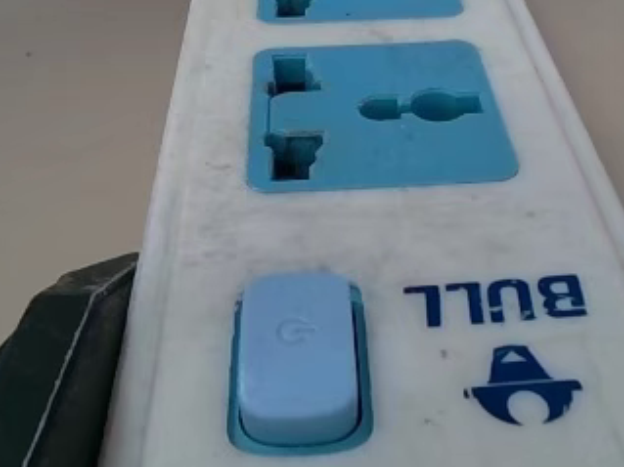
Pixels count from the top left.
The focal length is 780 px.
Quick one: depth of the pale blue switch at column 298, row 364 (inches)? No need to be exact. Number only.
3
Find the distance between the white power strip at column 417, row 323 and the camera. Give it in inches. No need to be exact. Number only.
3
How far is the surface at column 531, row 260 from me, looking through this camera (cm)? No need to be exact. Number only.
8
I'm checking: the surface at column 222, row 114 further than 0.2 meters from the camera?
Nope
